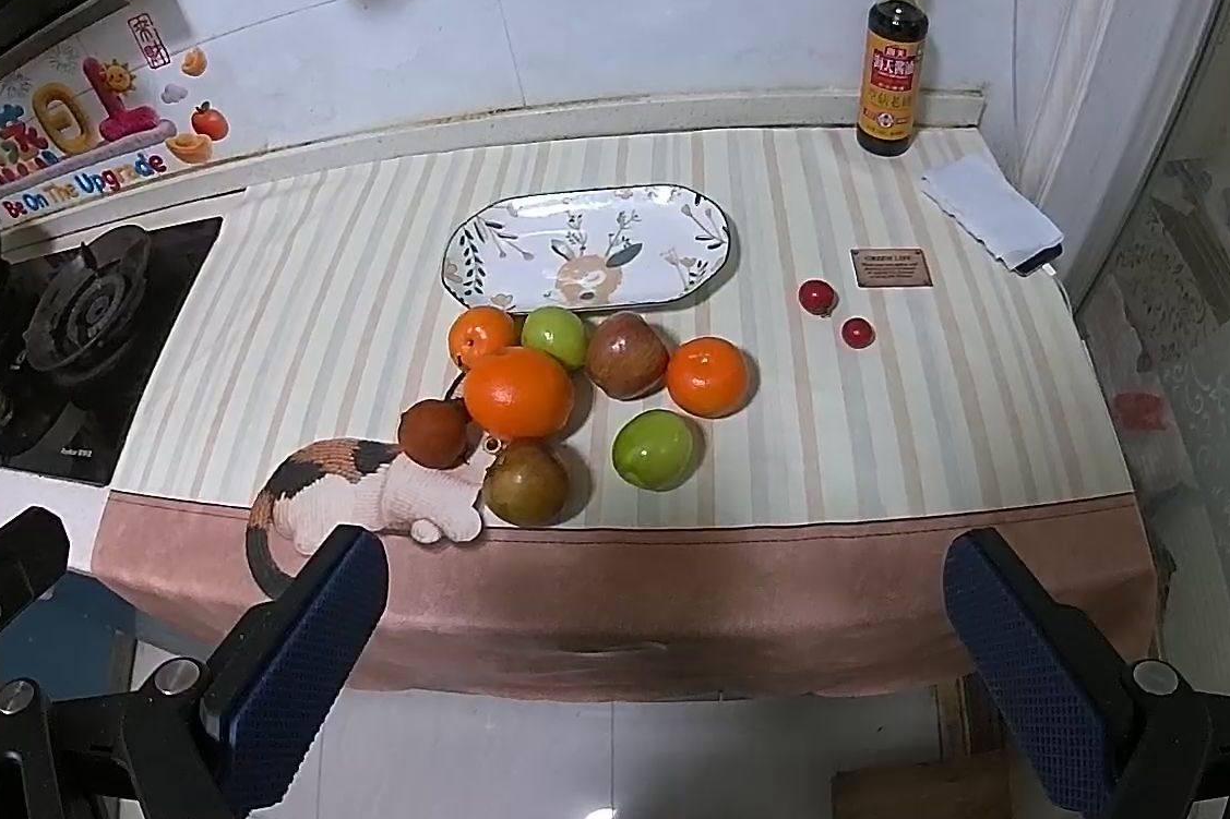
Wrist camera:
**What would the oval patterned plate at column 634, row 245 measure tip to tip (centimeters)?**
It's 27.5 centimeters long.

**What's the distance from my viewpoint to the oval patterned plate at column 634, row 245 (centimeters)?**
64.2 centimeters from the camera.

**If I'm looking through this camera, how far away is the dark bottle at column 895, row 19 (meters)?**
Roughly 0.581 meters from the viewpoint.

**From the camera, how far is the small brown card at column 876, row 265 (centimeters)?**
The small brown card at column 876, row 265 sits about 61.3 centimeters away.

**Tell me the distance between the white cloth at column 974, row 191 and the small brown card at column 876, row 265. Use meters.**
About 0.156 meters, straight-line.

